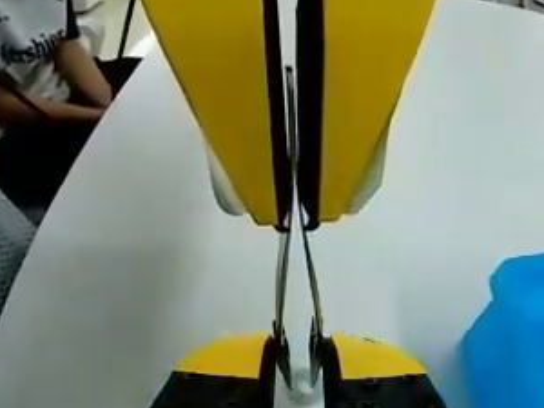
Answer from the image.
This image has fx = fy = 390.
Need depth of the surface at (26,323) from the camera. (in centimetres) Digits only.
15.7

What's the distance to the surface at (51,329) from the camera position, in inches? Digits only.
6.2

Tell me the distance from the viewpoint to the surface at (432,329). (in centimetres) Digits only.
15.9

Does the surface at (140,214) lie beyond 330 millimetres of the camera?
No.

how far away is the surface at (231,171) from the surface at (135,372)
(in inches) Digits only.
5.0

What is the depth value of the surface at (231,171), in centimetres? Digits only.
6.2

